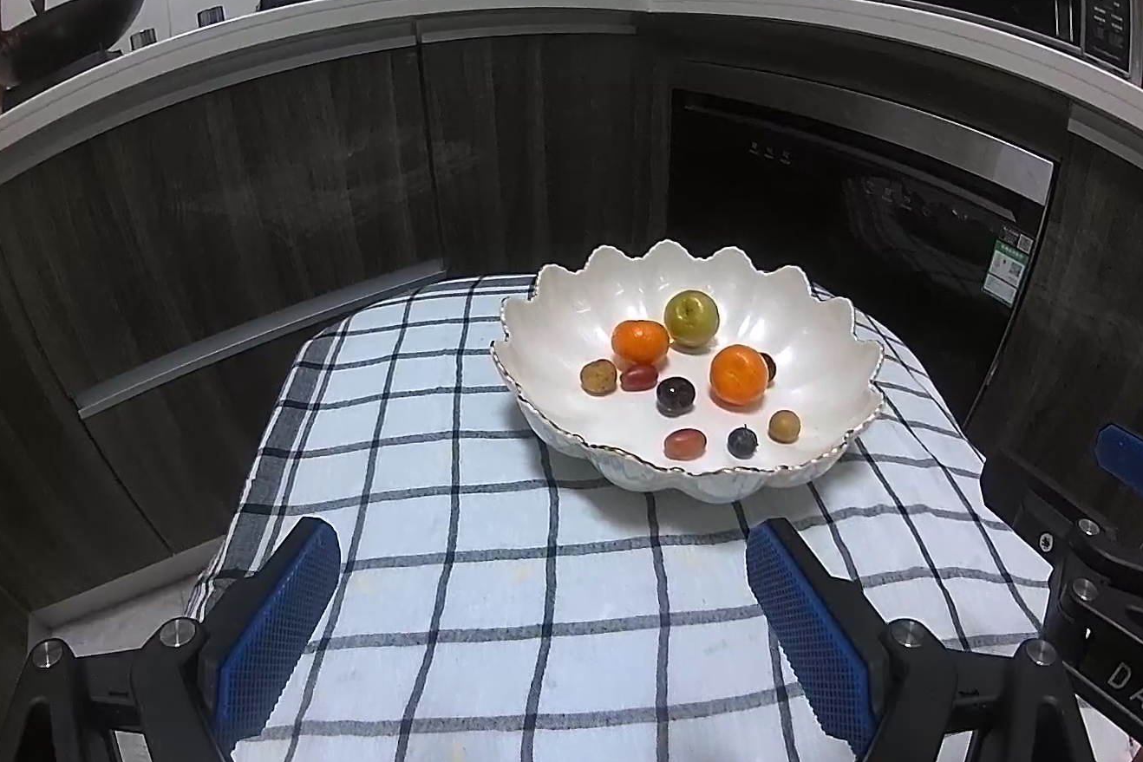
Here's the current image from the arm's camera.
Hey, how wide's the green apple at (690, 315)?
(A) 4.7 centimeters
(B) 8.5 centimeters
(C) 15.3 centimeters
A
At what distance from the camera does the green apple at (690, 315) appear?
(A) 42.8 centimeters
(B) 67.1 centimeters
A
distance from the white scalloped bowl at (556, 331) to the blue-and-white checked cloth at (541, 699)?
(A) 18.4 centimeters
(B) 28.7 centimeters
B
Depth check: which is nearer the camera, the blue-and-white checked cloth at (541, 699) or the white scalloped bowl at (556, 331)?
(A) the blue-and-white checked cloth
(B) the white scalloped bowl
A
